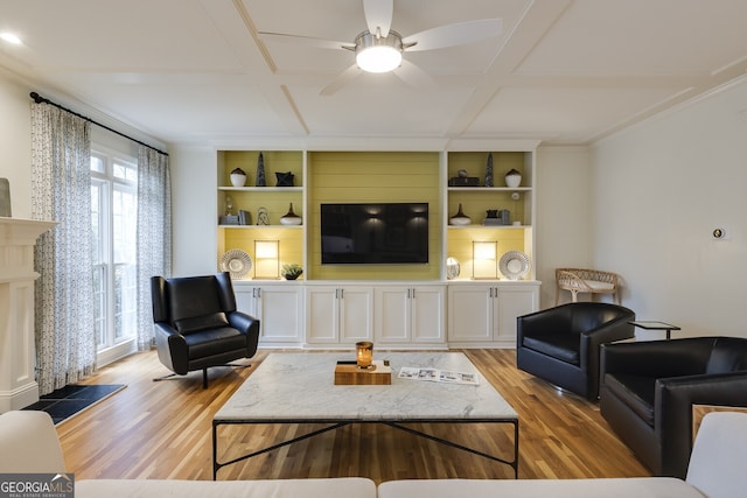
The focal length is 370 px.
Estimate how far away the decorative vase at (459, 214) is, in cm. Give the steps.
Edge pixels: (460, 203), (460, 225)
True size ≈ 29.3 cm
Size in pixels = 225 - 203 = 22 px
Depth = focal length * true size / size in pixels = 370 * 29.3 / 22 = 492.8 cm
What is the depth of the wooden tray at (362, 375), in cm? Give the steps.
Edge pixels: (334, 372), (391, 372)
True size ≈ 36.8 cm
Size in pixels = 391 - 334 = 57 px
Depth = focal length * true size / size in pixels = 370 * 36.8 / 57 = 238.9 cm
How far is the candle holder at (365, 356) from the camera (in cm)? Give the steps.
Edge pixels: (364, 341), (364, 368)
True size ≈ 18.9 cm
Size in pixels = 368 - 341 = 27 px
Depth = focal length * true size / size in pixels = 370 * 18.9 / 27 = 259.0 cm
